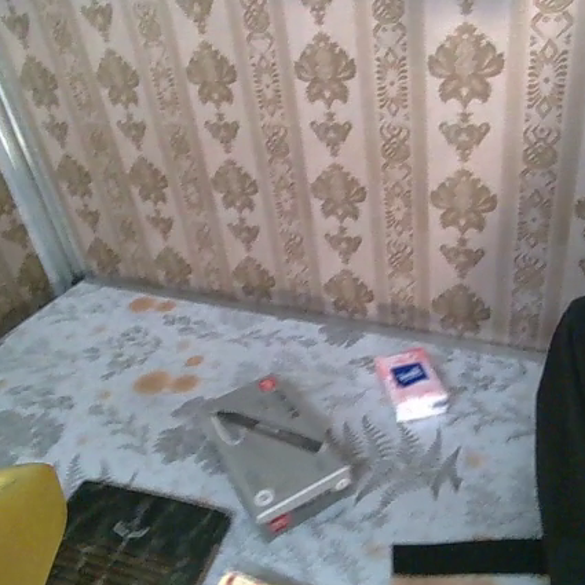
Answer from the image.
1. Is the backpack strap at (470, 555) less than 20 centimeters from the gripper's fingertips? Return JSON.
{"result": false}
